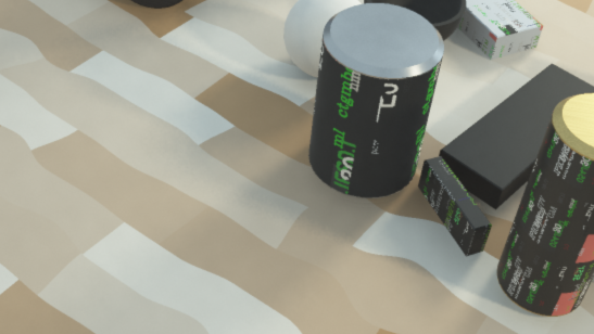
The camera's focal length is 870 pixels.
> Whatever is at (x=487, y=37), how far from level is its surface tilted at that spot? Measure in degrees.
89 degrees.
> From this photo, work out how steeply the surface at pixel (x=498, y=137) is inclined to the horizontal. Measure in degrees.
0 degrees.
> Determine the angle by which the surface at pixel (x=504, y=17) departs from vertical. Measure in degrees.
90 degrees.
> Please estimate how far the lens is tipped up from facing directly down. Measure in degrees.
45 degrees.
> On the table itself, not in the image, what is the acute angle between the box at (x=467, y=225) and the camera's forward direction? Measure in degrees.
27 degrees.
